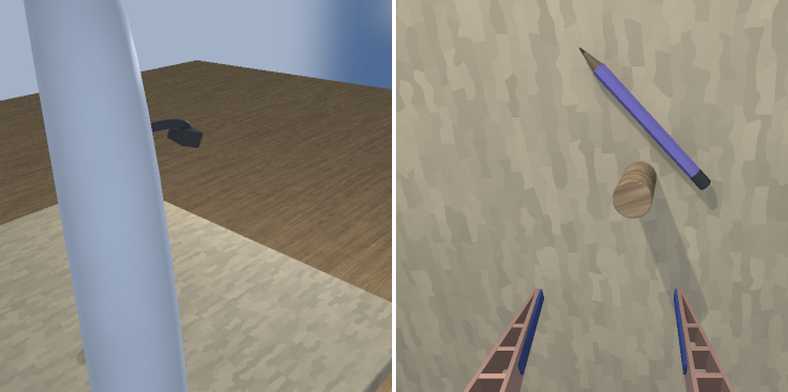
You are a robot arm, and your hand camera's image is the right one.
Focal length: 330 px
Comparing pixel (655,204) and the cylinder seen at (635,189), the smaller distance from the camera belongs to the cylinder seen at (635,189).
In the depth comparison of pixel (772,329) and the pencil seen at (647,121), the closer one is the pencil seen at (647,121).
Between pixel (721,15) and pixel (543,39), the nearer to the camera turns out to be pixel (721,15).
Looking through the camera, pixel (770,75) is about 22.3 centimeters away.
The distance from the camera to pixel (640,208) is 22.1 centimeters.
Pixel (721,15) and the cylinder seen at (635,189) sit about 13.3 centimeters from each other.
